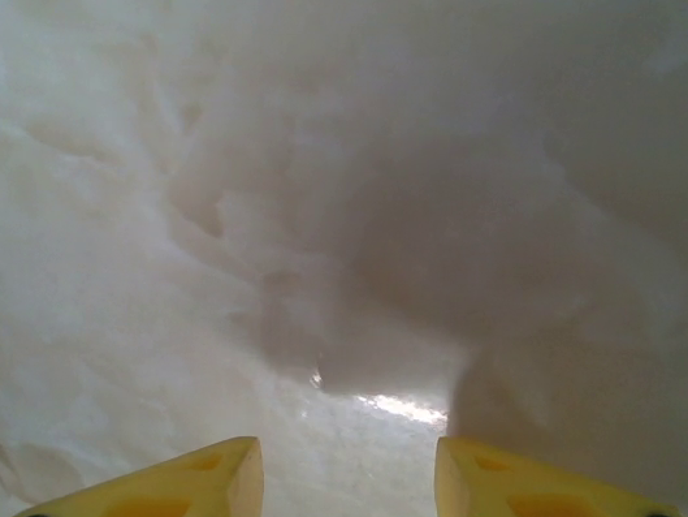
Question: Is the point at column 470, row 67 in front of the point at column 187, row 294, as seen from the camera?
Answer: Yes

Question: how far is the point at column 662, row 50 from the point at column 513, row 496 in real life
[millimetres]
Answer: 63 mm

Question: What is the distance between the camera and the point at column 16, row 166? [millimetres]
Answer: 116 mm

Question: How far is the point at column 580, row 0 located from the point at column 187, row 294? [millimetres]
Answer: 88 mm

Question: camera to the point at column 580, row 0 distance pls
[millimetres]
Answer: 70 mm

Question: How far does the point at column 513, row 496 lie from the point of view of this shot? [millimetres]
Answer: 69 mm

Question: Need depth of the point at column 662, row 50 from the camera. [millimetres]
Answer: 68 mm

